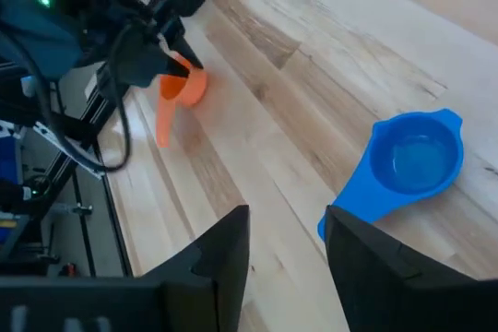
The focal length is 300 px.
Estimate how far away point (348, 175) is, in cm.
28.2
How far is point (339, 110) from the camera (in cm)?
30.2
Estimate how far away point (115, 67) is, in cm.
30.6
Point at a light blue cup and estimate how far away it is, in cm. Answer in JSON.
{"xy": [409, 167], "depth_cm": 24.7}
